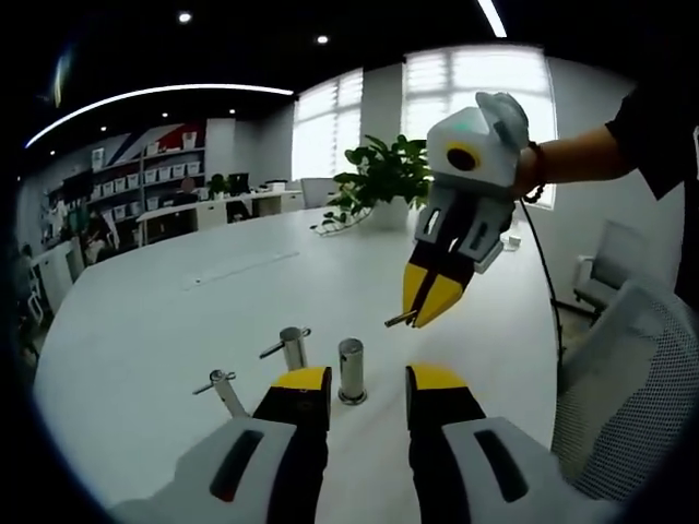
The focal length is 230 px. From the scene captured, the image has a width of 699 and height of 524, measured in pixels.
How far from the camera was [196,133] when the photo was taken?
3424 mm

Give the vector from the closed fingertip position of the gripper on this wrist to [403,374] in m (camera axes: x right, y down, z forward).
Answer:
(0.038, 0.055, 0.103)

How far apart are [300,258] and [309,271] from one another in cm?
8.2

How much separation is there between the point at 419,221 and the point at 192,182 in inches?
173.89

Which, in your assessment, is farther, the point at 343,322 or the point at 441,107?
the point at 441,107

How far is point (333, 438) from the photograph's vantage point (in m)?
0.147

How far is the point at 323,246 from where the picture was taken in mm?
631

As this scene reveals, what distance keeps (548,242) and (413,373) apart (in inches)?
94.83

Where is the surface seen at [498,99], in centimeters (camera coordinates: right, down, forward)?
(9.7, -12.0, 11.3)

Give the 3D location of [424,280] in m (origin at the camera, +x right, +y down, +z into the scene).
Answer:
(0.048, 0.011, 0.178)

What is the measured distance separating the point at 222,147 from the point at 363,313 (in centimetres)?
575.9

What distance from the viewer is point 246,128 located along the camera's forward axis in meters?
4.472

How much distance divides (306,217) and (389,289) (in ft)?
2.538

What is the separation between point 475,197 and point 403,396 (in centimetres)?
19.3

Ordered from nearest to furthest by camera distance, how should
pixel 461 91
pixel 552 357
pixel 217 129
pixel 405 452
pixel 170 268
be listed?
1. pixel 405 452
2. pixel 552 357
3. pixel 170 268
4. pixel 461 91
5. pixel 217 129

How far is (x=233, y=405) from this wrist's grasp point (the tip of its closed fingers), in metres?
0.115

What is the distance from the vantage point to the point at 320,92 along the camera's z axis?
129.42 inches

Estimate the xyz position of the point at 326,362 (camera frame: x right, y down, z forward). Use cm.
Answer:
(-4.1, 10.5, 23.2)

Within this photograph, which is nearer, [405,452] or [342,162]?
[405,452]

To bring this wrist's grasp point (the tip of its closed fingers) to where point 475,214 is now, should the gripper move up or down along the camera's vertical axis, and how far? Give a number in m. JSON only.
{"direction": "up", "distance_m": 0.101}

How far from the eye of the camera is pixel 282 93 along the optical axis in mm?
3286

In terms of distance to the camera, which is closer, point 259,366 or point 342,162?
point 259,366

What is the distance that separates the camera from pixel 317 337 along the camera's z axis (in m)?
0.272

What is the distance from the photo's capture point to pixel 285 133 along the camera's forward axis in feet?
13.512

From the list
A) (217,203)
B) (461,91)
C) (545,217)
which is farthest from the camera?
(217,203)

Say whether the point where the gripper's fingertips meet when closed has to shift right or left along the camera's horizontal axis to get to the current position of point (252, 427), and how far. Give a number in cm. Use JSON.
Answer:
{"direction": "left", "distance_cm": 3.8}

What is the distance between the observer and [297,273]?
0.449m
